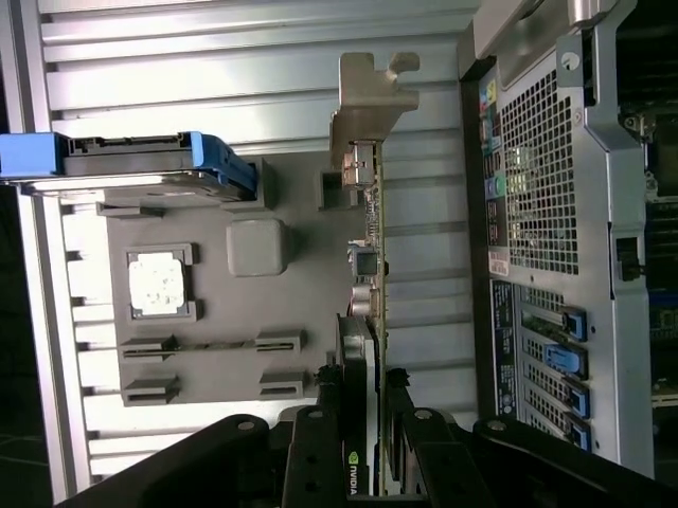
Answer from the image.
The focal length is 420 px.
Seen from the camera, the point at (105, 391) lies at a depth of 37 centimetres.
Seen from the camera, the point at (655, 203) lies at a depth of 33 centimetres.
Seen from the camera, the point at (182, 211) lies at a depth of 35 centimetres.
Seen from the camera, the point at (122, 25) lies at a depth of 35 centimetres.
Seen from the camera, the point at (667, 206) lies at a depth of 33 centimetres.
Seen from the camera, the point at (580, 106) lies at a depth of 20 centimetres.
